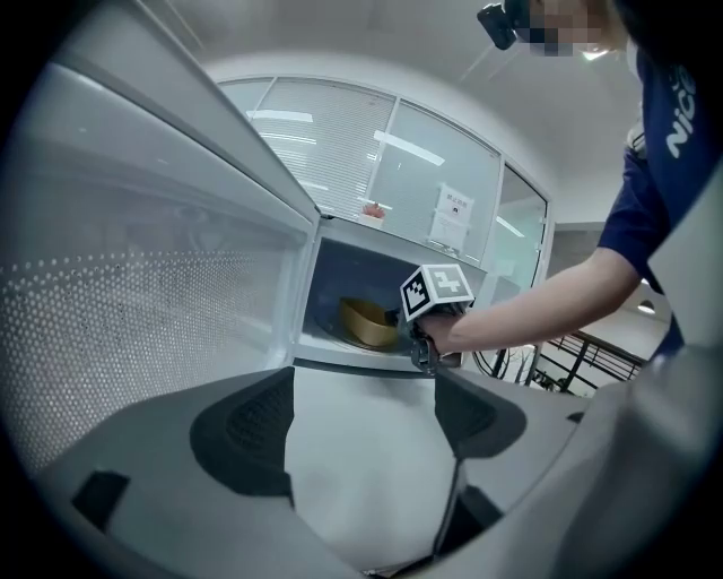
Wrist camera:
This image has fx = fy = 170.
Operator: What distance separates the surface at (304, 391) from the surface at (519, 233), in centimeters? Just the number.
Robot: 230.9
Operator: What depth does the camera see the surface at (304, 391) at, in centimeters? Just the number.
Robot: 22.5
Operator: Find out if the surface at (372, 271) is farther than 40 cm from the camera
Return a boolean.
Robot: true
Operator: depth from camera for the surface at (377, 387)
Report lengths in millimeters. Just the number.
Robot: 279
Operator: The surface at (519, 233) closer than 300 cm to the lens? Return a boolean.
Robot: true
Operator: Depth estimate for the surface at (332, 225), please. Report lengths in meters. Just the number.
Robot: 0.241
